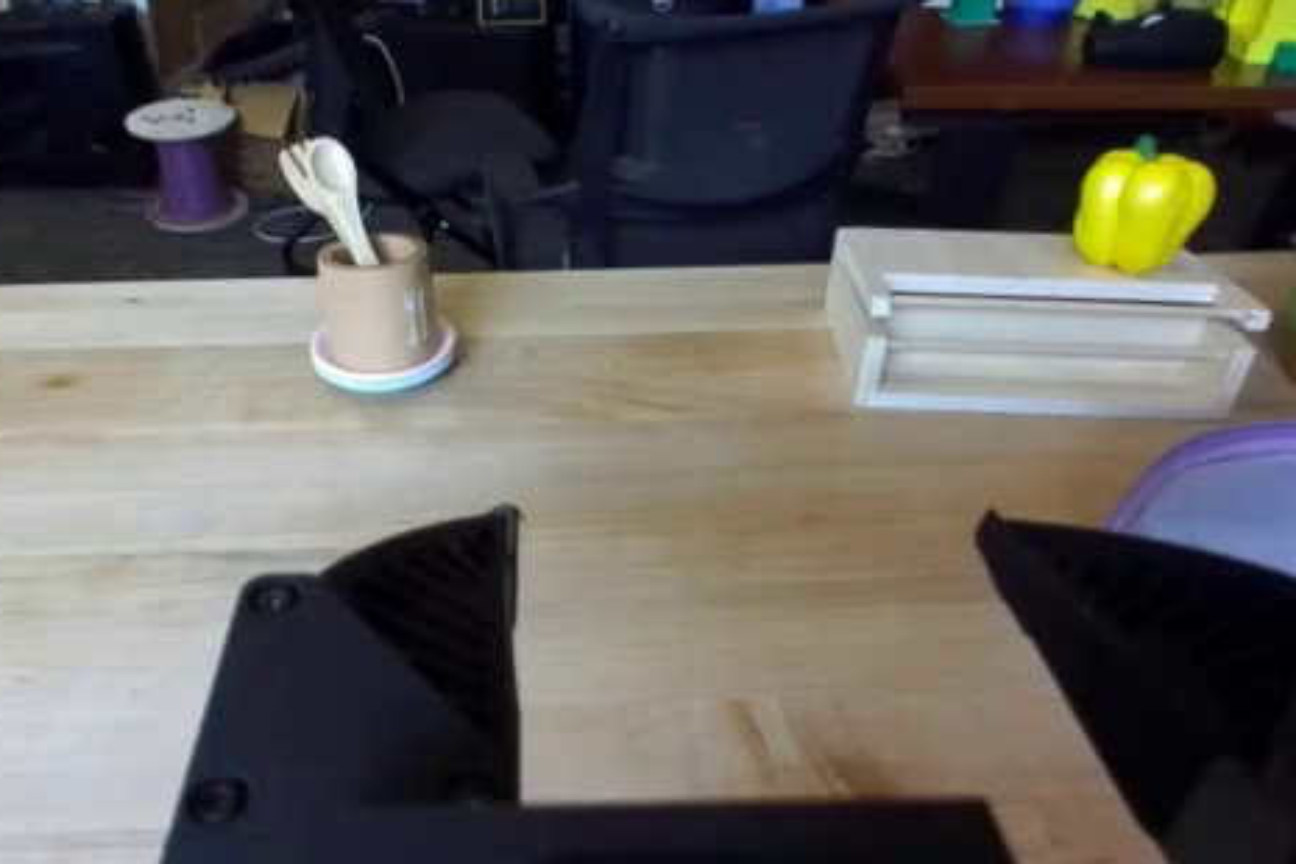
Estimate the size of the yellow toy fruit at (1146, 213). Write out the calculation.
True size ≈ 5.6 cm
Endpoints: (1086, 181), (1189, 236)
Size in the image = sqrt((1189 - 1086)^2 + (236 - 181)^2) = 117 px
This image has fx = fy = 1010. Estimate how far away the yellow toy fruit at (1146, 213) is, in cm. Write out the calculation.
Depth = focal length * true size / size in the image = 1010 * 5.6 / 117 = 48.3 cm
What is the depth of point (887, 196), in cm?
217.2
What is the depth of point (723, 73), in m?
1.265
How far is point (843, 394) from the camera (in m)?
0.495
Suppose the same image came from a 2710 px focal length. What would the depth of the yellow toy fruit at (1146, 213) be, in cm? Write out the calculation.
Depth = focal length * true size / size in the image = 2710 * 5.6 / 117 = 129.7 cm
